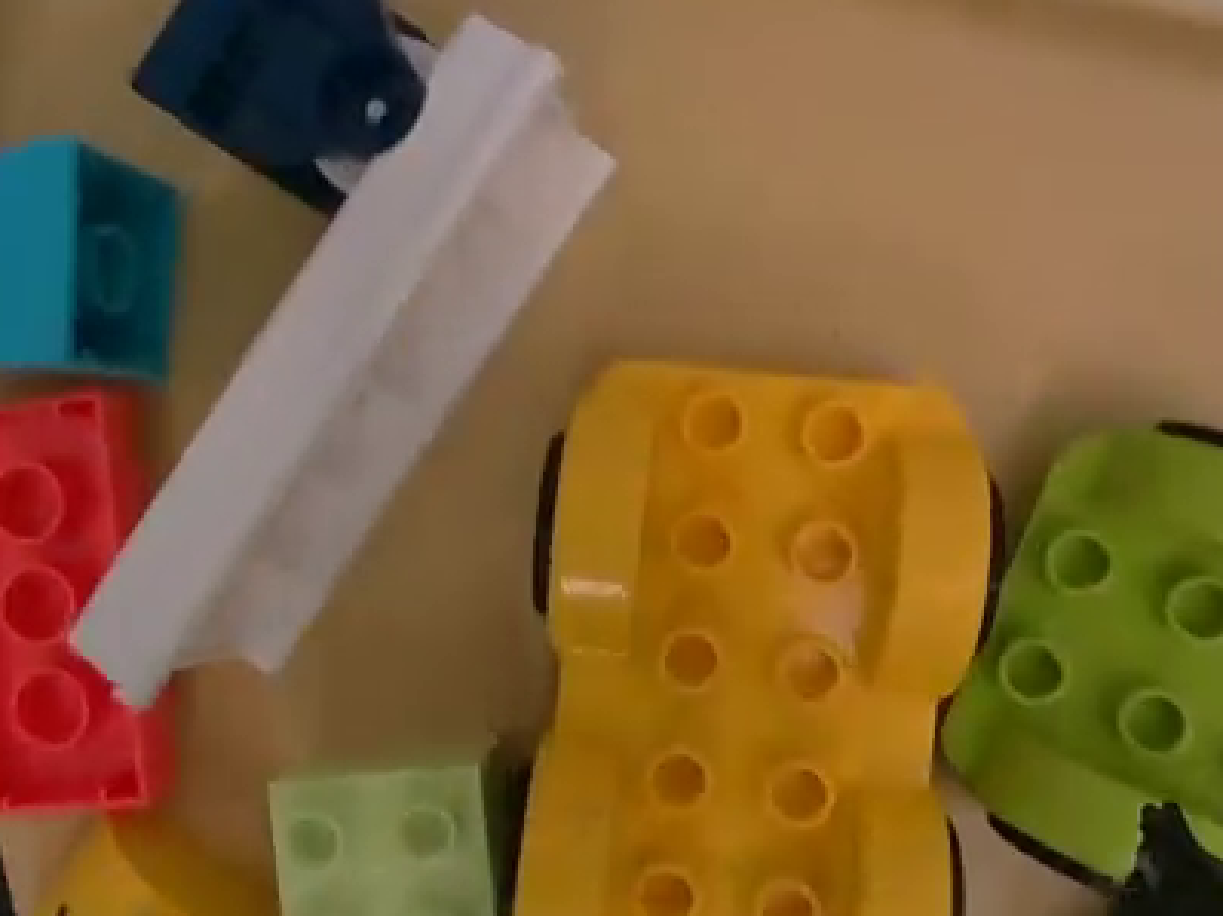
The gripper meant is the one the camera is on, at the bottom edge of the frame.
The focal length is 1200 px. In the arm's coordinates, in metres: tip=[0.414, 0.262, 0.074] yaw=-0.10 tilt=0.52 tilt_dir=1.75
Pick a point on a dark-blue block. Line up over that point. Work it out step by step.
Dark-blue block: at (280, 47)
Going straight down, the gripper lands at: (632, 743)
Gap right in the picture: about -0.046 m
Gap up in the picture: about 0.095 m
Picture right, in the arm's axes = (cos(yaw), sin(yaw)) = (cos(-0.10), sin(-0.10)) = (0.995, -0.100)
Picture up, in the arm's axes = (-sin(yaw), cos(yaw)) = (0.100, 0.995)
Move = gap right * picture right + gap up * picture up = -0.046 * (0.995, -0.100) + 0.095 * (0.100, 0.995) = (-0.036, 0.099) m
New position = tip + move = (0.414, 0.262) + (-0.036, 0.099) = (0.378, 0.361) m
Distance to move = sqrt((-0.036)^2 + 0.099^2) = 0.105 m
Already lined up (within 0.02 m)? 0.105 >= 0.02, so no
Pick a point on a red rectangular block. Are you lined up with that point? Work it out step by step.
Red rectangular block: at (41, 598)
Going straight down, the gripper lands at: (632, 743)
Gap right in the picture: about -0.094 m
Gap up in the picture: about 0.018 m
Picture right, in the arm's axes = (cos(yaw), sin(yaw)) = (cos(-0.10), sin(-0.10)) = (0.995, -0.100)
Picture up, in the arm's axes = (-sin(yaw), cos(yaw)) = (0.100, 0.995)
Move = gap right * picture right + gap up * picture up = -0.094 * (0.995, -0.100) + 0.018 * (0.100, 0.995) = (-0.092, 0.027) m
New position = tip + move = (0.414, 0.262) + (-0.092, 0.027) = (0.322, 0.289) m
Distance to move = sqrt((-0.092)^2 + 0.027^2) = 0.096 m
Lined up (within 0.02 m)? 0.096 >= 0.02, so no
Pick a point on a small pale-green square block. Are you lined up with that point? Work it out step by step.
Small pale-green square block: at (387, 880)
Going straight down, the gripper lands at: (632, 743)
Gap right in the picture: about -0.035 m
Gap up in the picture: about -0.022 m
Picture right, in the arm's axes = (cos(yaw), sin(yaw)) = (cos(-0.10), sin(-0.10)) = (0.995, -0.100)
Picture up, in the arm's axes = (-sin(yaw), cos(yaw)) = (0.100, 0.995)
Move = gap right * picture right + gap up * picture up = -0.035 * (0.995, -0.100) + (-0.022) * (0.100, 0.995) = (-0.037, -0.018) m
New position = tip + move = (0.414, 0.262) + (-0.037, -0.018) = (0.377, 0.244) m
Distance to move = sqrt((-0.037)^2 + (-0.018)^2) = 0.041 m
Lined up (within 0.02 m)? 0.041 >= 0.02, so no
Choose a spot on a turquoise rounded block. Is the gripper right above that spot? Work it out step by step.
Turquoise rounded block: at (29, 261)
Going straight down, the gripper lands at: (632, 743)
Gap right in the picture: about -0.085 m
Gap up in the picture: about 0.068 m
Picture right, in the arm's axes = (cos(yaw), sin(yaw)) = (cos(-0.10), sin(-0.10)) = (0.995, -0.100)
Picture up, in the arm's axes = (-sin(yaw), cos(yaw)) = (0.100, 0.995)
Move = gap right * picture right + gap up * picture up = -0.085 * (0.995, -0.100) + 0.068 * (0.100, 0.995) = (-0.078, 0.076) m
New position = tip + move = (0.414, 0.262) + (-0.078, 0.076) = (0.336, 0.338) m
Distance to move = sqrt((-0.078)^2 + 0.076^2) = 0.109 m
Lined up (within 0.02 m)? 0.109 >= 0.02, so no
